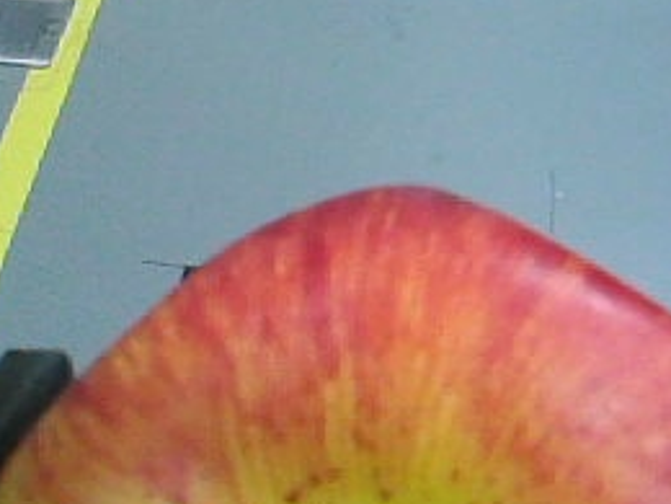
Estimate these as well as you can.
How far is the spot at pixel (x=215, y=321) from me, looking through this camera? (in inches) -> ~4.0 inches
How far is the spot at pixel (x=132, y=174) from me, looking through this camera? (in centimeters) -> ~146.7 centimeters
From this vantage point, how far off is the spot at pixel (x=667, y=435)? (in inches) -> ~3.7 inches
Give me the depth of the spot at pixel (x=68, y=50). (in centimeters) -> ~157.6 centimeters
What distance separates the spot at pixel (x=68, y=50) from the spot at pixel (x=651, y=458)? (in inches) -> ~60.9 inches
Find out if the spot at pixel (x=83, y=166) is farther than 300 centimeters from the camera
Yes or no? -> No
